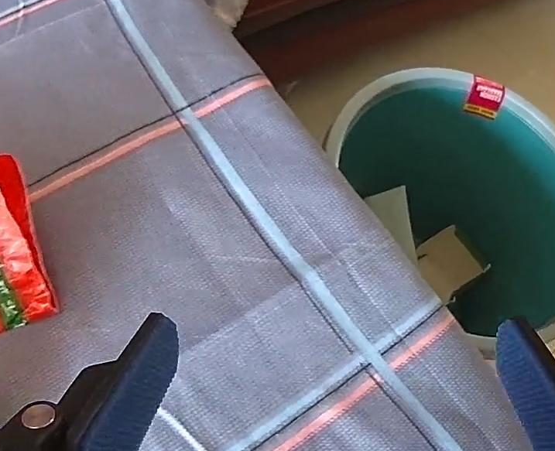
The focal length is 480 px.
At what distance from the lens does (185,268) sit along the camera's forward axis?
21.3 centimetres

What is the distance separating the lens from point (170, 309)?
20.3 cm

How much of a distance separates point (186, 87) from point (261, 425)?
180 mm

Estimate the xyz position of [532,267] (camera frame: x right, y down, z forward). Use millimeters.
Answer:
(236, 42, 398)

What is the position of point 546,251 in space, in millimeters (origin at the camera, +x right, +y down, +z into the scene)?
(239, 26, 377)

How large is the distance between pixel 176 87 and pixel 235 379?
0.160 metres

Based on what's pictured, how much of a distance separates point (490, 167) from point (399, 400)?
0.981 feet

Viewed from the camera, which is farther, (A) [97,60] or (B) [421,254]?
(B) [421,254]

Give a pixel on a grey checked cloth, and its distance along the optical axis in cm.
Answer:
(162,176), 23.2 cm

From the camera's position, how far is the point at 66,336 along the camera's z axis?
0.192m

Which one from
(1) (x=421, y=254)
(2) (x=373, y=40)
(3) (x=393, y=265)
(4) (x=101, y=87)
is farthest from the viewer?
(2) (x=373, y=40)

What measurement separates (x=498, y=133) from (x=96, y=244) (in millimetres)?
347

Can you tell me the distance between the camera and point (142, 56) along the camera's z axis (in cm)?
26.5

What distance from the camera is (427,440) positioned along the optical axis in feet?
0.618

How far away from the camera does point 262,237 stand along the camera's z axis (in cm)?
22.4

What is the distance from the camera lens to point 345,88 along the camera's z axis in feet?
2.954

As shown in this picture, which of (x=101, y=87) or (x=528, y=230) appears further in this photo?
(x=528, y=230)

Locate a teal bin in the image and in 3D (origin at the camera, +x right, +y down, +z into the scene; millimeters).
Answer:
[541, 176], at (234, -42, 376)

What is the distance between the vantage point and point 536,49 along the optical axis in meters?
1.068
